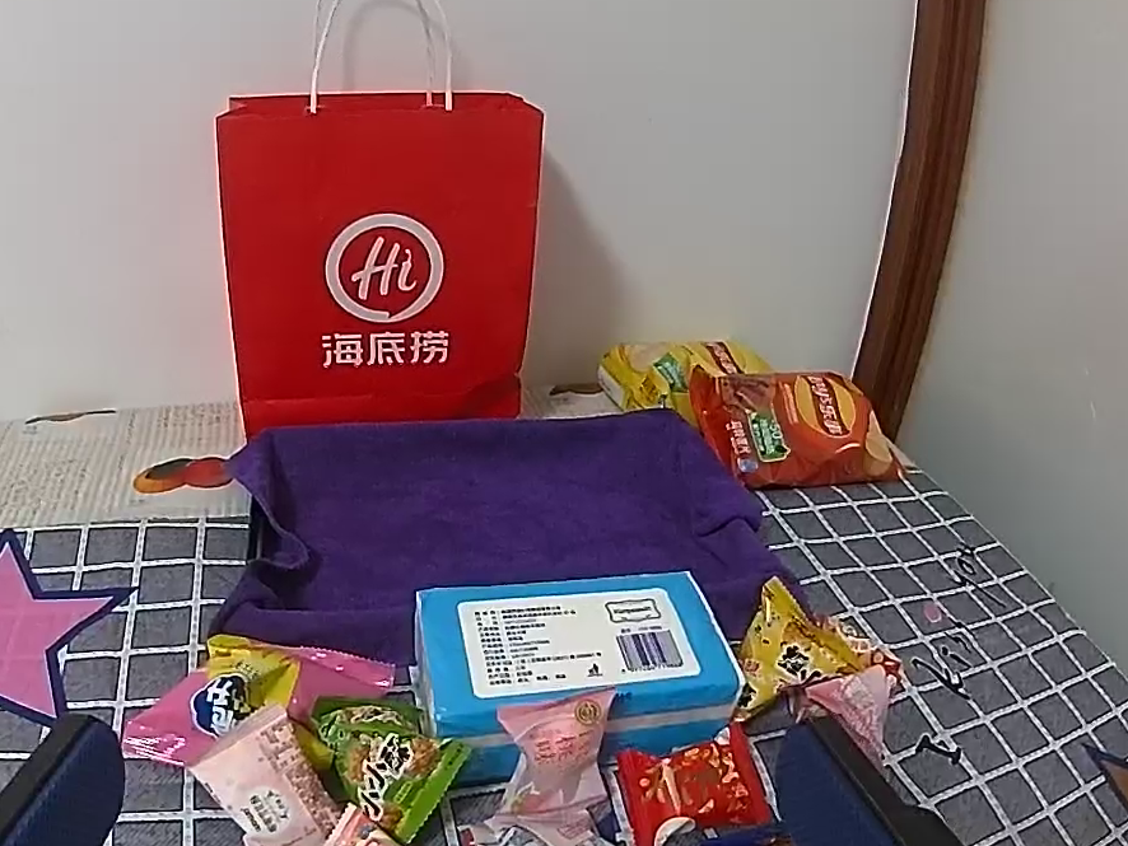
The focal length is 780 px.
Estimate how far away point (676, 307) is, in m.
0.75
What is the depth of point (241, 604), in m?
0.42
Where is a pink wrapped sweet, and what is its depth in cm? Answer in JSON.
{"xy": [562, 742], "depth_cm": 32.8}
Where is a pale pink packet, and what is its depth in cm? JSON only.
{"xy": [275, 786], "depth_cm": 32.9}
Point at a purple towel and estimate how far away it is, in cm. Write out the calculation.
Position in the image: (492, 506)
Edge pixels: (259, 549), (758, 527)
Size in pixels = √((758 - 259)² + (549 - 527)²) = 499 px
True size ≈ 33.3 cm
Depth = focal length · true size / size in pixels = 780 · 33.3 / 499 = 52.1 cm
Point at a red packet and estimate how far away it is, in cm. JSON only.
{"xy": [689, 786], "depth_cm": 35.0}
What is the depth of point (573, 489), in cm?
58.8
